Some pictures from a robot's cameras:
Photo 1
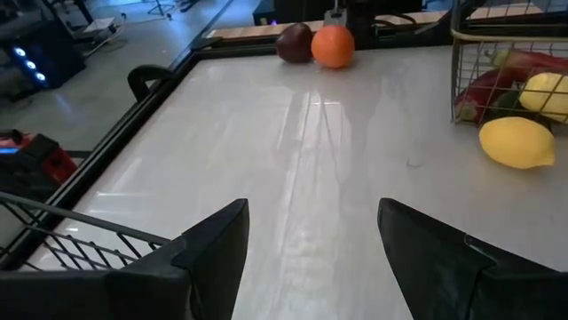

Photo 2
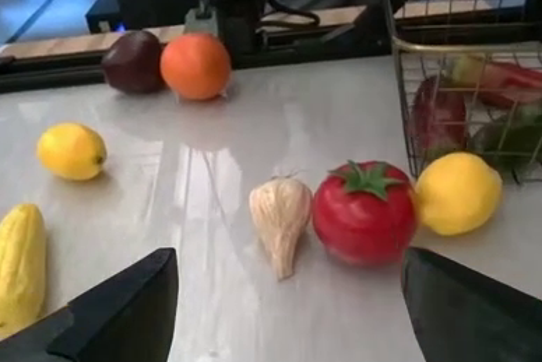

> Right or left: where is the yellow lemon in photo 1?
right
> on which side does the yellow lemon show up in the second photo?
right
